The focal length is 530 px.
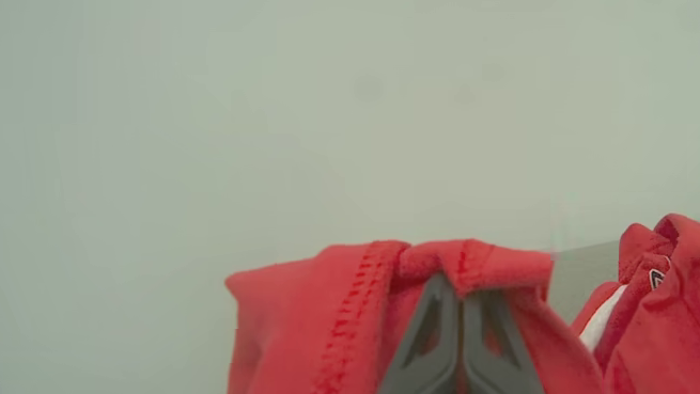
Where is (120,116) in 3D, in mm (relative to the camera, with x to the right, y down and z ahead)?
(-198, -68, 542)

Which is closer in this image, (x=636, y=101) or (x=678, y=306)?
(x=678, y=306)

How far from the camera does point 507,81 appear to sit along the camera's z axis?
0.521 meters

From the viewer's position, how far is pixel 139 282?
1.954 feet

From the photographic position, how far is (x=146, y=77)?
0.530 m

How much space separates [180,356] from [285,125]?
0.948ft

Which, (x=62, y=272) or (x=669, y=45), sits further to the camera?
(x=62, y=272)

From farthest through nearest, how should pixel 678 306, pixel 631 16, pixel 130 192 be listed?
1. pixel 130 192
2. pixel 631 16
3. pixel 678 306

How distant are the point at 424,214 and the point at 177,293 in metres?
0.272

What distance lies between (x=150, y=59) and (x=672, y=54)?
494mm

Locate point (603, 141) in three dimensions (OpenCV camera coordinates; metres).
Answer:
(0.270, -0.065, 0.536)

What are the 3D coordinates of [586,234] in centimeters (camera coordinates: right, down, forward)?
(27.2, 3.9, 57.2)

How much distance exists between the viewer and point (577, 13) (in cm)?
49.7

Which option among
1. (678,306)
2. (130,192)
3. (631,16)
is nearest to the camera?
(678,306)

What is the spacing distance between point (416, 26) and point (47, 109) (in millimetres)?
331

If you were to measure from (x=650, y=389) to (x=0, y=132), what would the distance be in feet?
1.867

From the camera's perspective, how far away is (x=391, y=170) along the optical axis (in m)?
0.553

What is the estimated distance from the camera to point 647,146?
1.756ft

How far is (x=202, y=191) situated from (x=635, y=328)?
1.460ft

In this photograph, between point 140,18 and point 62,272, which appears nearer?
point 140,18

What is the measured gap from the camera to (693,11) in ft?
1.596

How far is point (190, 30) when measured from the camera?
0.516m

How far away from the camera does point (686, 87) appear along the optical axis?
1.678 ft
